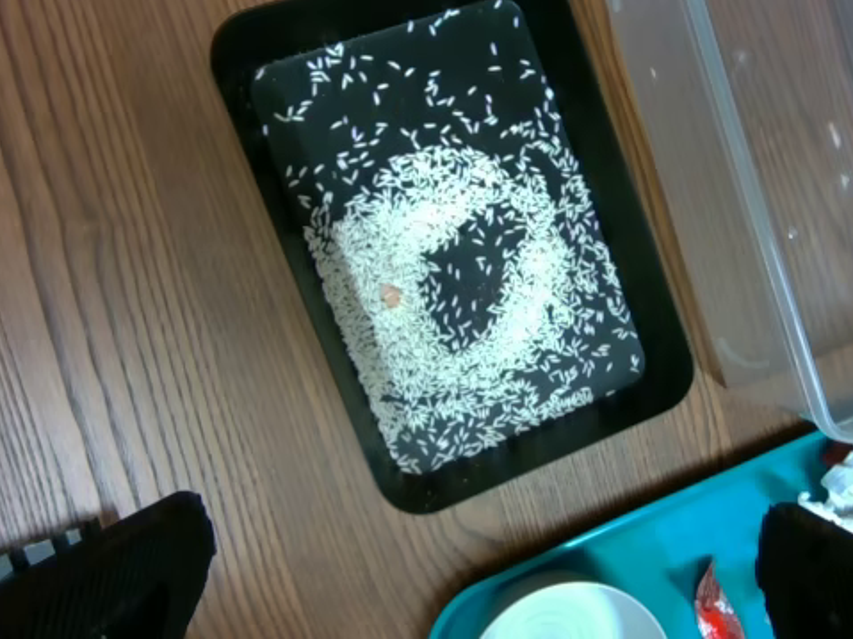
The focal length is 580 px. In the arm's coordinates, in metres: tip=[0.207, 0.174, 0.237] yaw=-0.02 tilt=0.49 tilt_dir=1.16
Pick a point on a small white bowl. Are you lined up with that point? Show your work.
Small white bowl: at (574, 611)
Spot straight below the gripper: (398, 376)
Error right in the image ~ 0.108 m
Error up in the image ~ -0.145 m
Image right, in the arm's axes = (cos(yaw), sin(yaw)) = (cos(-0.02), sin(-0.02)) = (1.000, -0.020)
Image up, in the arm's axes = (-sin(yaw), cos(yaw)) = (0.020, 1.000)
Move = error right * image right + error up * image up = 0.108 * (1.000, -0.020) + (-0.145) * (0.020, 1.000) = (0.105, -0.147) m
Target = tip + move = (0.207, 0.174) + (0.105, -0.147) = (0.312, 0.027) m
Distance to move = sqrt(0.105**2 + (-0.147)**2) = 0.181 m
Lined up (within 0.02 m)? 0.181 >= 0.02, so no
